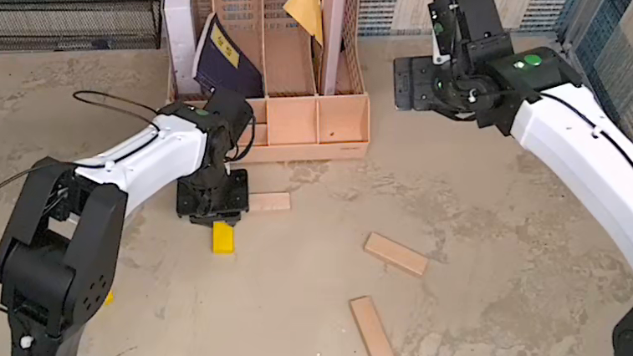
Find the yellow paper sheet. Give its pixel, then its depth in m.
(304, 4), 0.923 m
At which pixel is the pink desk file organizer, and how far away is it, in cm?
(290, 0), 92.2 cm
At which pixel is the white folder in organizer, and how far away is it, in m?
(180, 3), 0.993 m
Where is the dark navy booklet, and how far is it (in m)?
(217, 53), 1.050 m
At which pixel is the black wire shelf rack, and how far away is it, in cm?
(128, 10), 102.9 cm
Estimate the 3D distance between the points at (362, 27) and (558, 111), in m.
0.741
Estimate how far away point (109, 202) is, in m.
0.547
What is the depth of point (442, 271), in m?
0.934
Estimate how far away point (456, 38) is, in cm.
65.9
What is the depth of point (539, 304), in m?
0.902
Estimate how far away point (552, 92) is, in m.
0.569
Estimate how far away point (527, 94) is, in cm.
56.8
